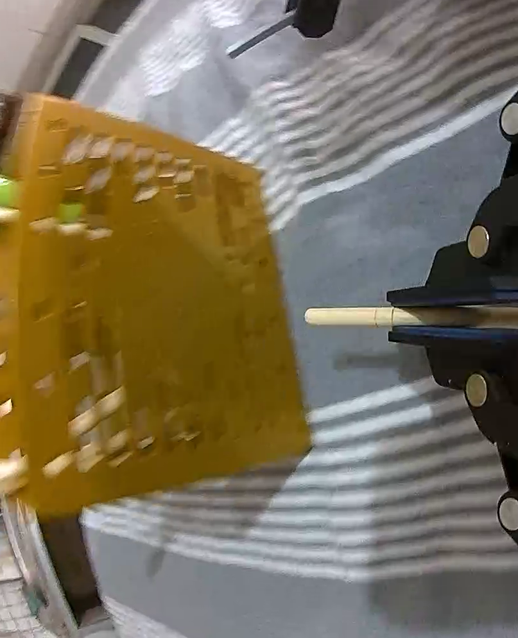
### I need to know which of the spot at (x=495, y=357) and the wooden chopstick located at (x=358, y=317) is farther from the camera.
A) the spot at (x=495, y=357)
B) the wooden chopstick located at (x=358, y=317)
B

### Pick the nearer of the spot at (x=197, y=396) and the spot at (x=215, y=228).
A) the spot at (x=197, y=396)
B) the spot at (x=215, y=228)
A

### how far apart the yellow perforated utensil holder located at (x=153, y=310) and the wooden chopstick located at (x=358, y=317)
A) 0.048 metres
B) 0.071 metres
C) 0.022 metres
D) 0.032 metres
B

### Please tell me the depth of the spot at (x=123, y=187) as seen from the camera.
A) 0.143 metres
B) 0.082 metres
A

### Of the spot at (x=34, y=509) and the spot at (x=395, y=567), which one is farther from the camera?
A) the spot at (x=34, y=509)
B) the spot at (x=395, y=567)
B

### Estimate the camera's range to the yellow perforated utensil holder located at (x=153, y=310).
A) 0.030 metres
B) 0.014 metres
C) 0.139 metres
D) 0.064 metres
C

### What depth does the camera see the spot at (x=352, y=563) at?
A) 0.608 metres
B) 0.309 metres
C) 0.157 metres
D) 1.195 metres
C

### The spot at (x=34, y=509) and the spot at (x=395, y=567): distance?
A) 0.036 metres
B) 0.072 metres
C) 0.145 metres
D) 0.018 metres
C

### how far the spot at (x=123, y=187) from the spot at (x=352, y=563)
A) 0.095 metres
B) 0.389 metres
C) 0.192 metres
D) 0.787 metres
C

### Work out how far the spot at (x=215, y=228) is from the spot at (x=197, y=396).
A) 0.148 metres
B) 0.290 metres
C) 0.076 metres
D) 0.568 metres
C

